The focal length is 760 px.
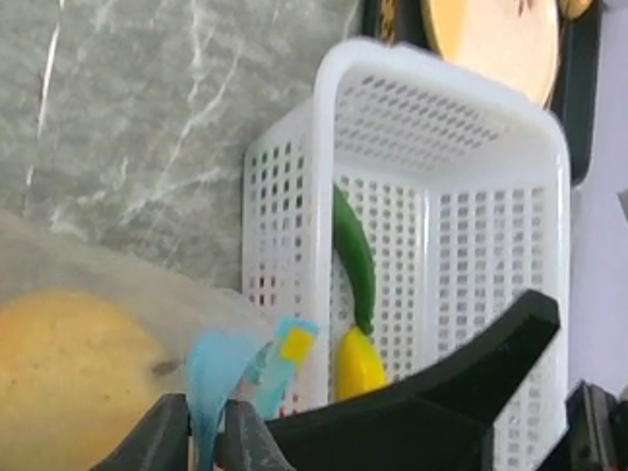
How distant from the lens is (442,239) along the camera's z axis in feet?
2.00

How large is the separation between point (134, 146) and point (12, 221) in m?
0.09

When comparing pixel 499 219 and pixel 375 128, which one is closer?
pixel 375 128

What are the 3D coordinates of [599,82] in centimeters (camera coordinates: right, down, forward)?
(31.8, -16.8, 90.9)

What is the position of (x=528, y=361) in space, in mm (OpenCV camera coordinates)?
(61, 37, 222)

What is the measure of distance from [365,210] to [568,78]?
0.35m

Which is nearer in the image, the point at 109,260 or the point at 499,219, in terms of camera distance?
the point at 109,260

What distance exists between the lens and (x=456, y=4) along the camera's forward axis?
2.155 ft

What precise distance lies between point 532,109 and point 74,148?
313 millimetres

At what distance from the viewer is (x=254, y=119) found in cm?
49.9

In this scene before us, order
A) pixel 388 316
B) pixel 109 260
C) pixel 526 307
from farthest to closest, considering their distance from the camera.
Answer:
pixel 388 316 → pixel 109 260 → pixel 526 307

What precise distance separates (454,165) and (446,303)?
105 millimetres

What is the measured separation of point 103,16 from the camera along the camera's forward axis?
42.3cm

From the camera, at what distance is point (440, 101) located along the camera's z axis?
19.09 inches

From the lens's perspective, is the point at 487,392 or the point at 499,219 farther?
the point at 499,219

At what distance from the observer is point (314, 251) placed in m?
0.38

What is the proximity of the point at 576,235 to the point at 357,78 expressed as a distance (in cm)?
53.1

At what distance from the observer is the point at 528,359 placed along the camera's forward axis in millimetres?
222

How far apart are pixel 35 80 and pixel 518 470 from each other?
1.392 feet

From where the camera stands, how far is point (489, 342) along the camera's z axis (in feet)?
0.74

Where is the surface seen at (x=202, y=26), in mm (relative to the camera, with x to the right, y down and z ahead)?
(-68, -126, 473)

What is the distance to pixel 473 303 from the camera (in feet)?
1.93

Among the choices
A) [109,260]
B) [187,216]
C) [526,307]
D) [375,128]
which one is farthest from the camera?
[375,128]
